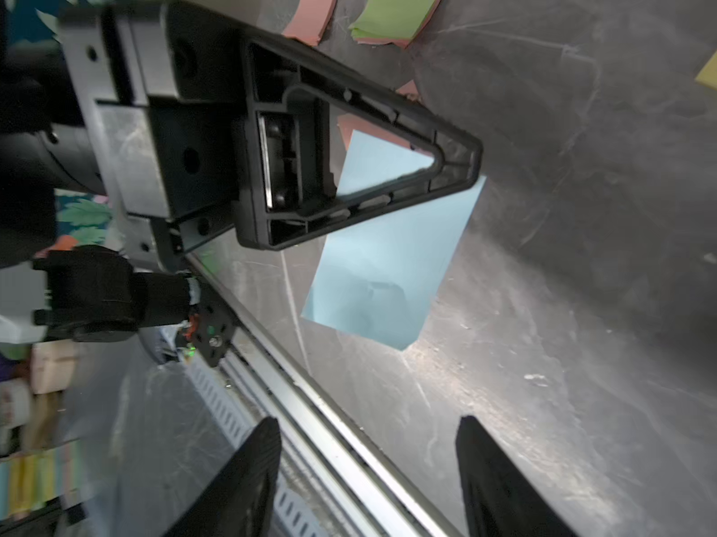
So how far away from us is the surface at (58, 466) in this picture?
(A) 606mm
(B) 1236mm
A
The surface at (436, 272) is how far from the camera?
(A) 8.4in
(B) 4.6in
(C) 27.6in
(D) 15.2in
B
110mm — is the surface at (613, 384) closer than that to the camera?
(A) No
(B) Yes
A
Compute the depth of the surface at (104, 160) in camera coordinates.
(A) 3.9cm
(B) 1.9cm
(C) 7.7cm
C
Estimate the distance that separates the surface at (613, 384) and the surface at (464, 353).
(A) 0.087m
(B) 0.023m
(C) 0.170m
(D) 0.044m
A
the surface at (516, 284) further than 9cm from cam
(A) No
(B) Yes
B
